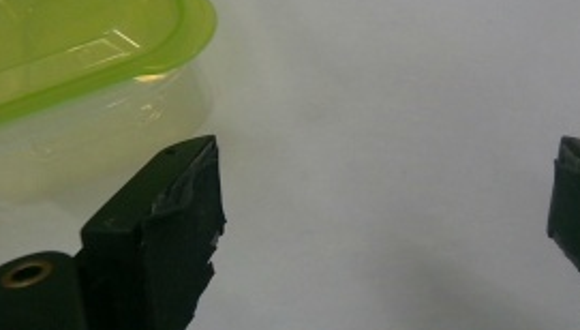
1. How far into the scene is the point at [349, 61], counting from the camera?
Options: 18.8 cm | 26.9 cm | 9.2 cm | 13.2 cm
18.8 cm
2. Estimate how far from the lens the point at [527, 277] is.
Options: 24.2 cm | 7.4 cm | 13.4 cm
13.4 cm
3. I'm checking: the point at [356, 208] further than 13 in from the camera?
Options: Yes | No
No
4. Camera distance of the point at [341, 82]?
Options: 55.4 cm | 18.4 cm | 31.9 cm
18.4 cm
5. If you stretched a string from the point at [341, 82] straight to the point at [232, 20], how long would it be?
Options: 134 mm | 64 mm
64 mm
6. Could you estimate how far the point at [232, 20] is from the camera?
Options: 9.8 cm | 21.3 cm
21.3 cm
